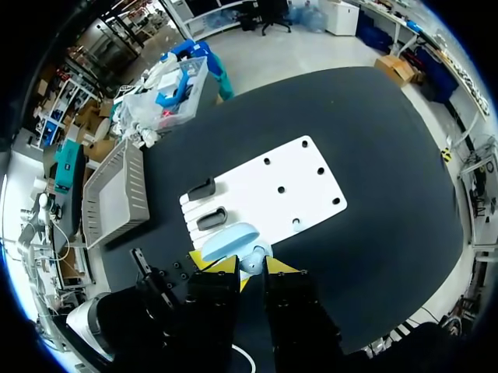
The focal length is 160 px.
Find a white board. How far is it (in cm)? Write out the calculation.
Position in the image: (251, 194)
Endpoints: (242, 165), (278, 241)
Span in pixels = sqrt((278 - 242)^2 + (241 - 165)^2) = 84 px
Physical span ≈ 15.8 cm
Depth = focal length * physical span / span in pixels = 160 * 15.8 / 84 = 30.1 cm
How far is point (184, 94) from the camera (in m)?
0.549
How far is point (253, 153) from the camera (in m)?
0.322
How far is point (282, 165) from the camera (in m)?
0.296
